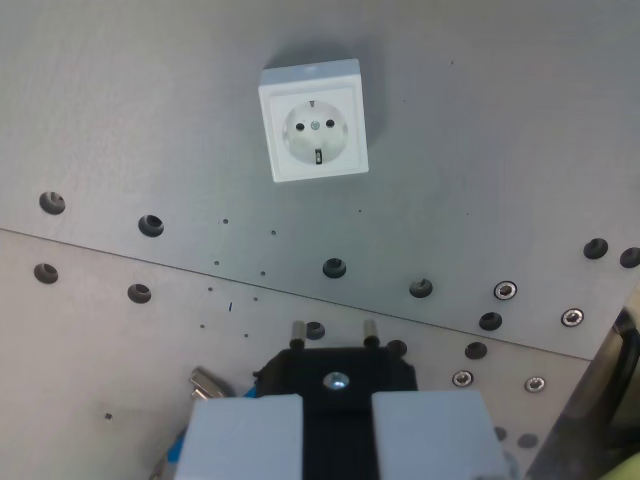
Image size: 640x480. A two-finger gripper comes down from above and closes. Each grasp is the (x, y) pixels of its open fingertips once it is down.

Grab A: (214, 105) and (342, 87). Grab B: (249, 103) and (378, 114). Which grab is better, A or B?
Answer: B

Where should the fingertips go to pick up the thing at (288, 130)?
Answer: [[252, 124], [379, 110]]

